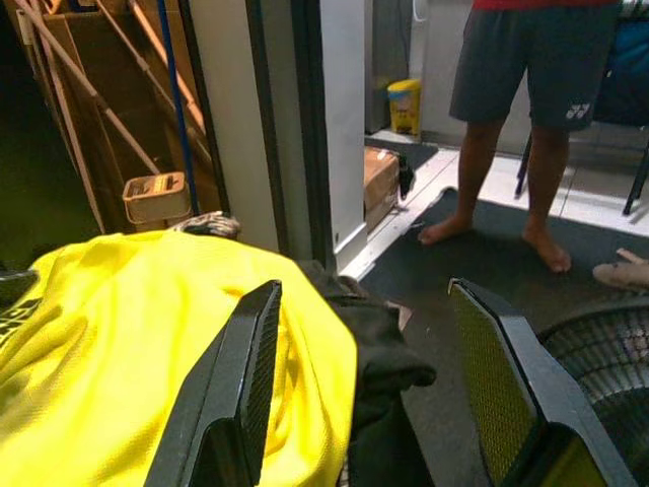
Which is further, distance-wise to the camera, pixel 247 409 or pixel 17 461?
pixel 17 461

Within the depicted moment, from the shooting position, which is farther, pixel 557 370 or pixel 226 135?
pixel 226 135

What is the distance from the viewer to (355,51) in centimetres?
102.7

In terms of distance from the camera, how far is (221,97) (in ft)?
3.19

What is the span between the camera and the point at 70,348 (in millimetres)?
218

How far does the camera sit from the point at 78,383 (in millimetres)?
204

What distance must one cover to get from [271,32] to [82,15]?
1.755 feet

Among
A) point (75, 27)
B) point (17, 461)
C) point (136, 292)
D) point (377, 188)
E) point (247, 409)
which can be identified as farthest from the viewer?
point (377, 188)

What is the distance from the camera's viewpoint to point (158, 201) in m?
1.15

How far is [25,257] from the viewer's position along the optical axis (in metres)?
0.36

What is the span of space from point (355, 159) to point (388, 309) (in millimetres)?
846

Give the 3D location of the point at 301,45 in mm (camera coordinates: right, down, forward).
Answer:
(-54, -435, 908)

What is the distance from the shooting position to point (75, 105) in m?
1.07

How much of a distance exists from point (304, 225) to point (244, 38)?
47.9cm

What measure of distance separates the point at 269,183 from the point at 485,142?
0.65m

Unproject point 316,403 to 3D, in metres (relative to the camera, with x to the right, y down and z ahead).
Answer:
(-0.005, 0.085, 0.211)

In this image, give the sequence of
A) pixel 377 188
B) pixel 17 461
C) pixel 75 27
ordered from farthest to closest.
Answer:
pixel 377 188
pixel 75 27
pixel 17 461

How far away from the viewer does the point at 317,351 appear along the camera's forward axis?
252 millimetres

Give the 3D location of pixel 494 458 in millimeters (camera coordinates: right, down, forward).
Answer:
(34, 43, 81)

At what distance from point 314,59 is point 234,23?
0.19 m

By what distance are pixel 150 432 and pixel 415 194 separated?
147.2 centimetres

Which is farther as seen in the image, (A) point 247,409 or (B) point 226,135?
(B) point 226,135

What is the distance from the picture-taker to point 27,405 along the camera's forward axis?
201 millimetres
